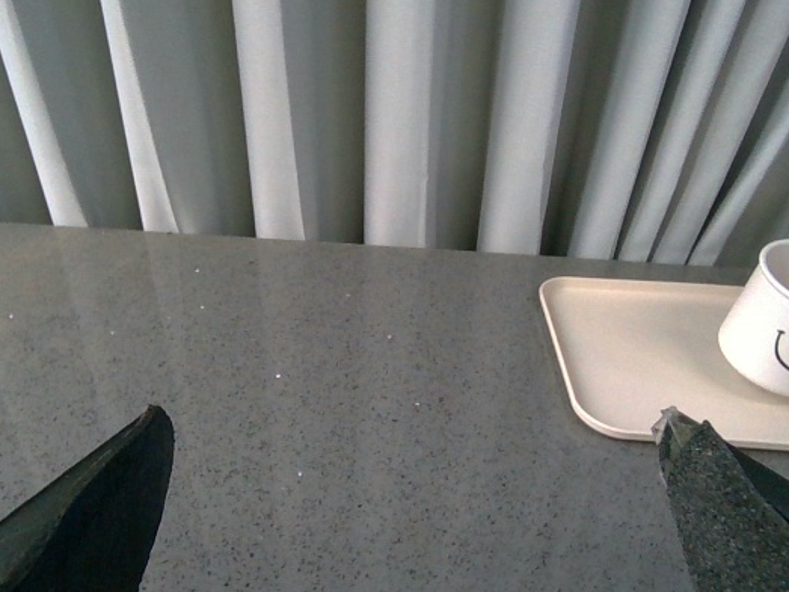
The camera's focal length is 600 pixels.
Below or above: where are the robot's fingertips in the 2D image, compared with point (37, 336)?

In the 2D image, the robot's fingertips are below point (37, 336).

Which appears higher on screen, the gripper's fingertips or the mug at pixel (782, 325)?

The mug at pixel (782, 325) is higher in the picture.

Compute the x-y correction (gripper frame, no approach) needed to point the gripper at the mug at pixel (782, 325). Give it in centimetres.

Move 28.3 cm right and 14.7 cm down.

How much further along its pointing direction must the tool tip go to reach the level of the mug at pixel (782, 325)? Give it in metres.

About 0.268 m.

